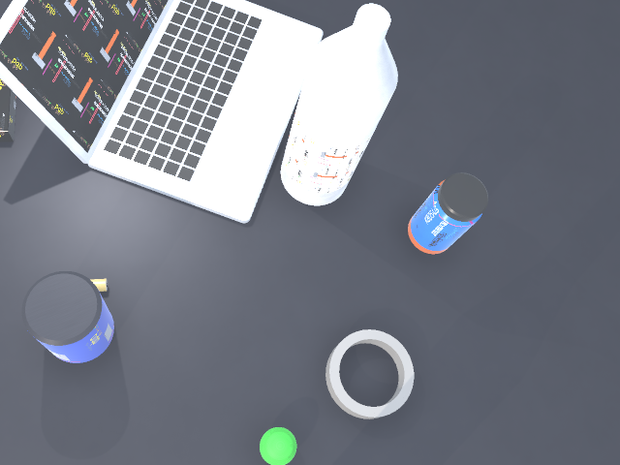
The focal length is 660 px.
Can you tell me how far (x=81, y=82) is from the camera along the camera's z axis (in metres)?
0.762

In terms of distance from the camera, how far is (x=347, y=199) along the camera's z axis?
2.779 feet

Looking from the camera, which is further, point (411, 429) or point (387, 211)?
point (387, 211)

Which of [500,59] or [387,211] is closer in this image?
[387,211]

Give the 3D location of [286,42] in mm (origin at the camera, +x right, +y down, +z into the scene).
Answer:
(-32, -260, 902)

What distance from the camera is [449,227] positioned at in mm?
748

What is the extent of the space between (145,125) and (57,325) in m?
0.298

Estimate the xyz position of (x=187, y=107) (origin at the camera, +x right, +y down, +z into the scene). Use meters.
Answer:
(-0.156, -0.160, 0.843)

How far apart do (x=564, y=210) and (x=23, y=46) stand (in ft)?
2.266

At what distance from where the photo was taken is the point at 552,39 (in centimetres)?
99.4

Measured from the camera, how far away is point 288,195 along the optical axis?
83.6 cm

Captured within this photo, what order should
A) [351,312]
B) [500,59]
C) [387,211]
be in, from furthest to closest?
1. [500,59]
2. [387,211]
3. [351,312]

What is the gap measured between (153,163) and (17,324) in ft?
0.789

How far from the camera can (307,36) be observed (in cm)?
91.1

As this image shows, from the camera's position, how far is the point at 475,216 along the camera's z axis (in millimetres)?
727

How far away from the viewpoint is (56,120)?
737 millimetres

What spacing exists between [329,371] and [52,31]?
0.478 metres

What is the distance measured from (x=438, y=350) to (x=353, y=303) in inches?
4.59

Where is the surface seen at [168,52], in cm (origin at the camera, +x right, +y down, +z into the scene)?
(-18.6, -23.6, 86.7)

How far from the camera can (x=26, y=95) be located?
0.692 m

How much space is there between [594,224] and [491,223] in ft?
0.483

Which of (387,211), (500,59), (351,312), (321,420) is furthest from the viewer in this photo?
(500,59)
